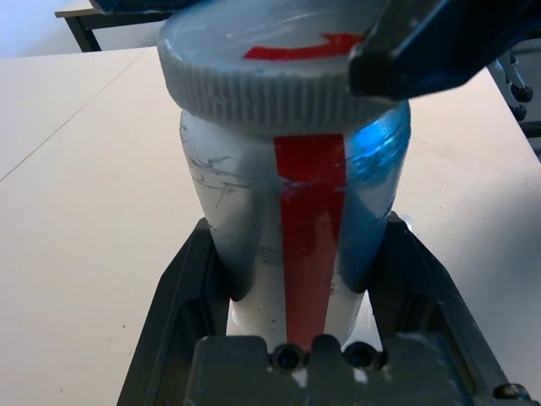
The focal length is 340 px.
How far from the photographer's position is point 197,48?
57 millimetres

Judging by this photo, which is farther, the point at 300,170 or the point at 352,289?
the point at 352,289

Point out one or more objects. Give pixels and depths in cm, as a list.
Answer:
- bottle (296, 211): 6.8 cm

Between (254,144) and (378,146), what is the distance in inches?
0.92

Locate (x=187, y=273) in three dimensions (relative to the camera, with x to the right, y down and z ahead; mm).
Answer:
(-21, 17, 85)

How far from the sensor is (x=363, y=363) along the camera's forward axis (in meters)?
0.06

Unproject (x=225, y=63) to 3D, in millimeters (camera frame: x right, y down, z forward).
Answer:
(-8, -23, 54)

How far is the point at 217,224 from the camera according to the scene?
8.1 centimetres

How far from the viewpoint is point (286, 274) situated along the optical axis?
82mm

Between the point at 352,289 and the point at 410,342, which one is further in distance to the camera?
the point at 352,289

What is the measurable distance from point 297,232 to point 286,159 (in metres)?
0.02

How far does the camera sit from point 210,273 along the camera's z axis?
86mm

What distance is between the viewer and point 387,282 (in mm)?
88

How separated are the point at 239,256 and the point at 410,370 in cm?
4.5

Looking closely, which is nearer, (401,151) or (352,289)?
(401,151)

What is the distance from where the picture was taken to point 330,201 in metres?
0.07

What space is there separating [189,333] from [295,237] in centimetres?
3.5

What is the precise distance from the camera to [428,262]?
0.08 meters
